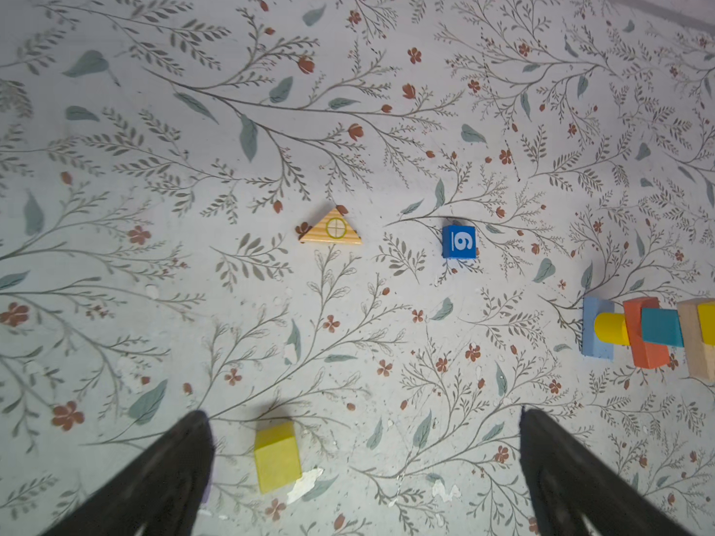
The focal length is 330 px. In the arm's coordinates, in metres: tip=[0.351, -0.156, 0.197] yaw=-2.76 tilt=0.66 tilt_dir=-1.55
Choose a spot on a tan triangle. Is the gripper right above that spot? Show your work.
Tan triangle: pixel (333, 230)
Spot straight below the gripper: (305, 339)
Offset right in the image ≈ 0.021 m
Offset up in the image ≈ 0.087 m
Image right, in the arm's axes = (cos(yaw), sin(yaw)) = (cos(-2.76), sin(-2.76)) = (-0.928, -0.372)
Image up, in the arm's axes = (-sin(yaw), cos(yaw)) = (0.372, -0.928)
Move = offset right * image right + offset up * image up = 0.021 * (-0.928, -0.372) + 0.087 * (0.372, -0.928) = (0.013, -0.089) m
Goal = tip + move = (0.351, -0.156) + (0.013, -0.089) = (0.364, -0.245) m
Distance to move = sqrt(0.013^2 + (-0.089)^2) = 0.090 m
Lined up (within 0.02 m)? 0.090 >= 0.02, so no
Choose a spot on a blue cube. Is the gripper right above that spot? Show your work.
Blue cube: pixel (660, 319)
Spot straight below the gripper: (305, 339)
Offset right in the image ≈ 0.310 m
Offset up in the image ≈ 0.013 m
Image right, in the arm's axes = (cos(yaw), sin(yaw)) = (cos(-2.76), sin(-2.76)) = (-0.928, -0.372)
Image up, in the arm's axes = (-sin(yaw), cos(yaw)) = (0.372, -0.928)
Move = offset right * image right + offset up * image up = 0.310 * (-0.928, -0.372) + 0.013 * (0.372, -0.928) = (-0.283, -0.127) m
Goal = tip + move = (0.351, -0.156) + (-0.283, -0.127) = (0.068, -0.283) m
Distance to move = sqrt((-0.283)^2 + (-0.127)^2) = 0.310 m
Lined up (within 0.02 m)? 0.310 >= 0.02, so no
